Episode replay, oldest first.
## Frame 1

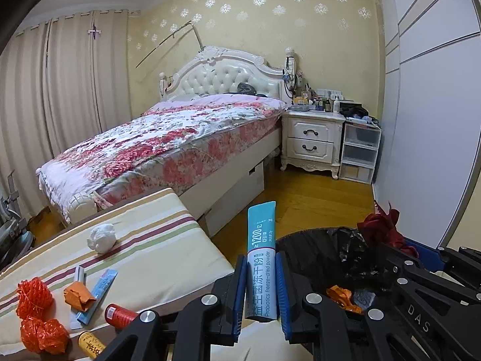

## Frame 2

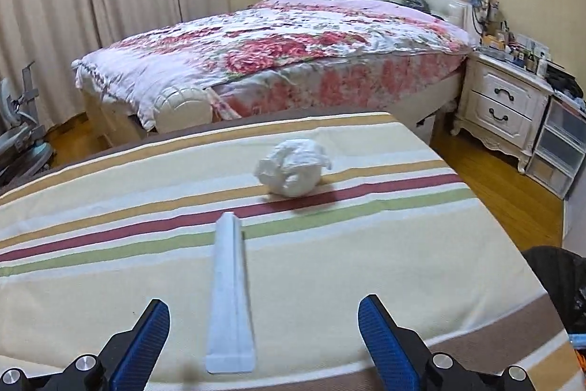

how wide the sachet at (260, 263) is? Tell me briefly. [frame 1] I'd estimate 16 millimeters.
